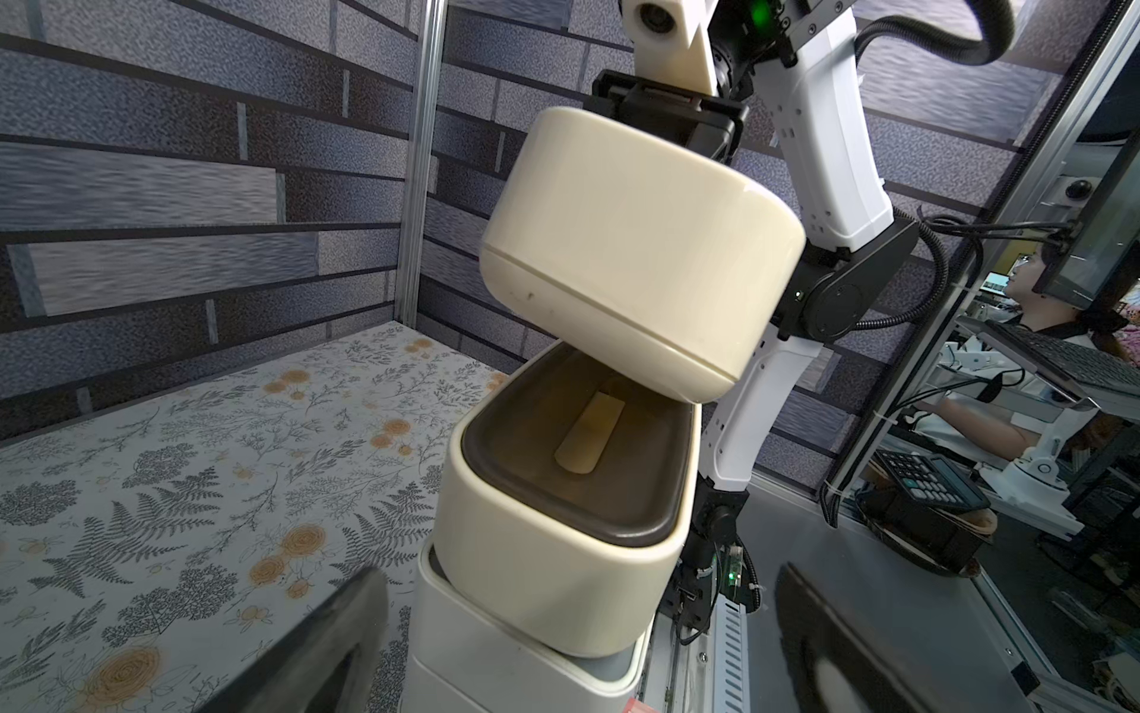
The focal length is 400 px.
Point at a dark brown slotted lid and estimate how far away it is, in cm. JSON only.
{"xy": [619, 503], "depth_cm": 17.3}
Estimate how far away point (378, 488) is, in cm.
52.8
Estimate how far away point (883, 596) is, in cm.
60.5
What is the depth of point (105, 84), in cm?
45.0
